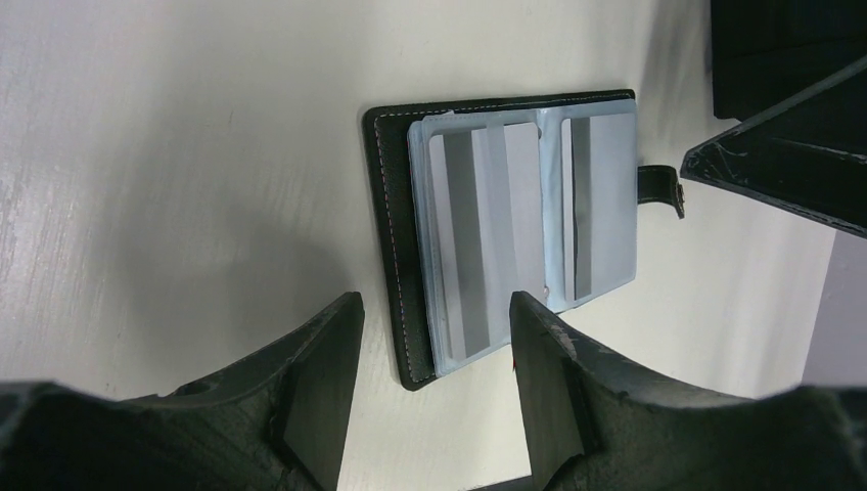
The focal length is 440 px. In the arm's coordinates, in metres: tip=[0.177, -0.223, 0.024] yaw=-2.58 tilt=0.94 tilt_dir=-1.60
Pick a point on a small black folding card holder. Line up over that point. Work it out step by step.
Small black folding card holder: at (386, 122)
Spot straight below the gripper: (415, 294)
Gap right in the image ≈ -0.010 m
Gap up in the image ≈ 0.059 m
Image right, in the arm's axes = (cos(yaw), sin(yaw)) = (cos(-2.58), sin(-2.58)) = (-0.846, -0.533)
Image up, in the arm's axes = (-sin(yaw), cos(yaw)) = (0.533, -0.846)
Move = gap right * image right + gap up * image up = -0.010 * (-0.846, -0.533) + 0.059 * (0.533, -0.846) = (0.040, -0.045) m
Goal = tip + move = (0.177, -0.223) + (0.040, -0.045) = (0.217, -0.268) m
Distance to move = sqrt(0.040^2 + (-0.045)^2) = 0.060 m
Lined up to begin with (within 0.02 m)? 0.060 >= 0.02, so no
